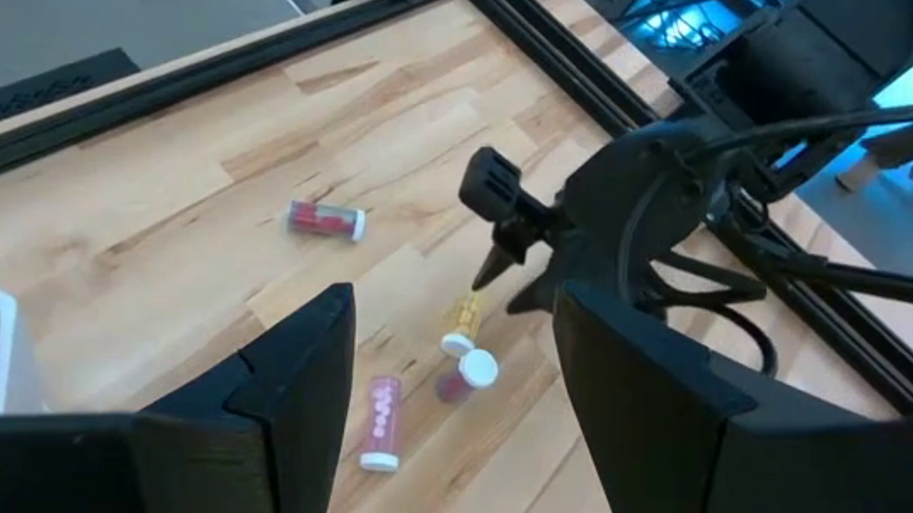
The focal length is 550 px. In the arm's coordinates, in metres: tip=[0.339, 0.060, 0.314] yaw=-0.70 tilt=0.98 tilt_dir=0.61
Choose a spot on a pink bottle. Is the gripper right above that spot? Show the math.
Pink bottle: at (384, 423)
Spot straight below the gripper: (246, 495)
Gap right in the picture ≈ 0.089 m
Gap up in the picture ≈ 0.050 m
Picture right, in the arm's axes = (cos(yaw), sin(yaw)) = (cos(-0.70), sin(-0.70)) = (0.765, -0.644)
Picture up, in the arm's axes = (-sin(yaw), cos(yaw)) = (0.644, 0.765)
Move = gap right * picture right + gap up * picture up = 0.089 * (0.765, -0.644) + 0.050 * (0.644, 0.765) = (0.100, -0.019) m
New position = tip + move = (0.339, 0.060) + (0.100, -0.019) = (0.439, 0.041) m
Length of the move = sqrt(0.100^2 + (-0.019)^2) = 0.102 m
Lined up (within 0.02 m)? 0.102 >= 0.02, so no
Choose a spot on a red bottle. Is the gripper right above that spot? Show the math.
Red bottle: at (326, 219)
Spot straight below the gripper: (246, 495)
Gap right in the picture ≈ 0.031 m
Gap up in the picture ≈ 0.210 m
Picture right, in the arm's axes = (cos(yaw), sin(yaw)) = (cos(-0.70), sin(-0.70)) = (0.765, -0.644)
Picture up, in the arm's axes = (-sin(yaw), cos(yaw)) = (0.644, 0.765)
Move = gap right * picture right + gap up * picture up = 0.031 * (0.765, -0.644) + 0.210 * (0.644, 0.765) = (0.159, 0.141) m
New position = tip + move = (0.339, 0.060) + (0.159, 0.141) = (0.498, 0.201) m
Length of the move = sqrt(0.159^2 + 0.141^2) = 0.213 m
Lined up (within 0.02 m)? 0.213 >= 0.02, so no
